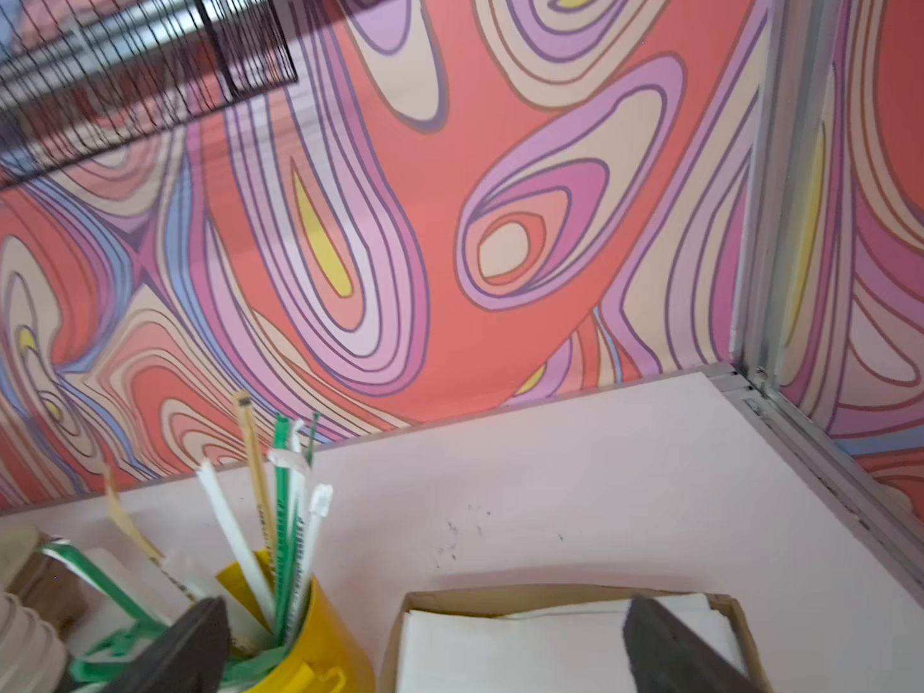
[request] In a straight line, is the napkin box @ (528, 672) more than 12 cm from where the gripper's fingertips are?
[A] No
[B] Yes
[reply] [B]
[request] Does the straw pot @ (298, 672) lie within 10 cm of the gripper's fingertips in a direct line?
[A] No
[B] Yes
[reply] [A]
